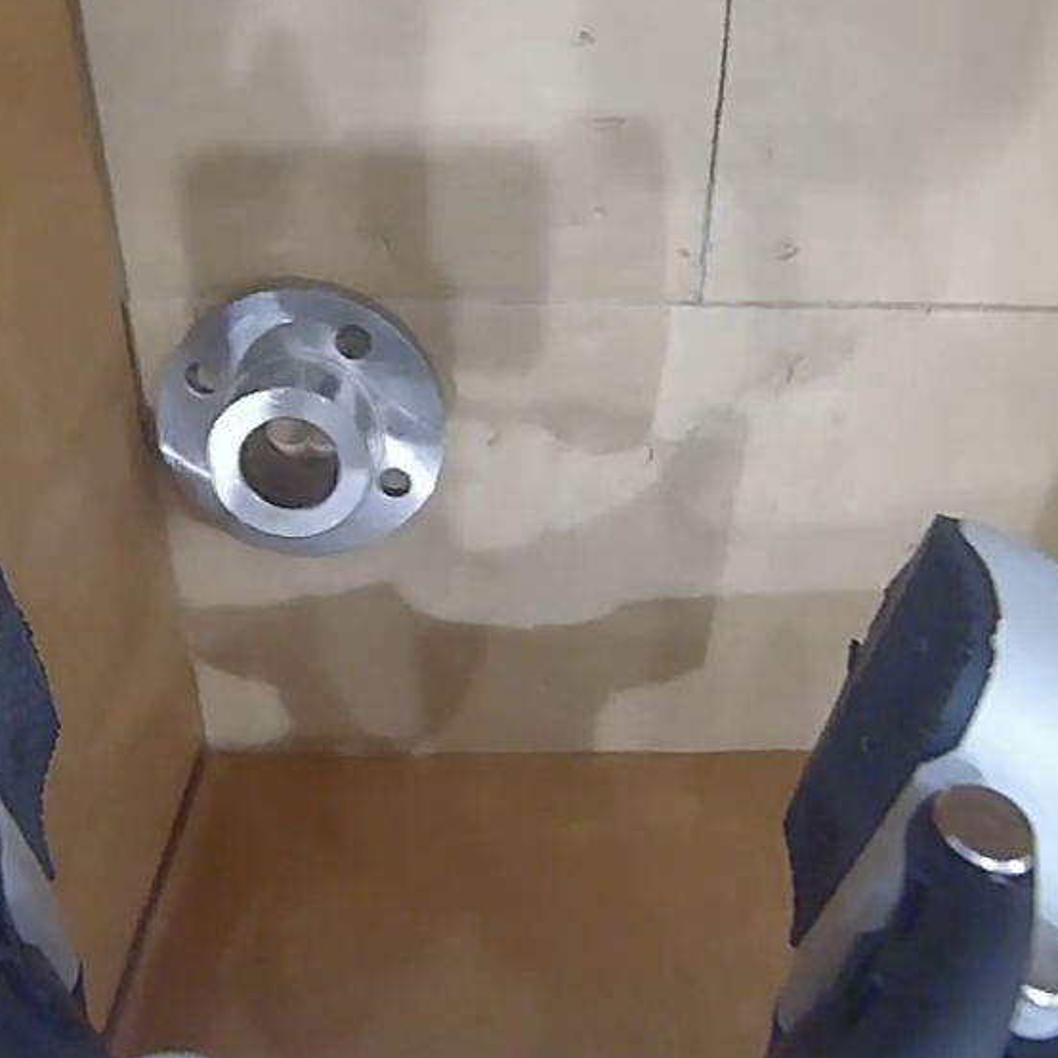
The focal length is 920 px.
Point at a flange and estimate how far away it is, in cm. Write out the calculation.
Pixel: (274, 392)
Endpoints: (157, 419), (444, 419)
Size in pixels = 444 - 157 = 287 px
Physical size ≈ 6.1 cm
Distance = focal length · physical size / size in pixels = 920 · 6.1 / 287 = 19.6 cm
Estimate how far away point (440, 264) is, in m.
0.19
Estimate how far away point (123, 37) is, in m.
0.17
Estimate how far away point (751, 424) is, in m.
0.20
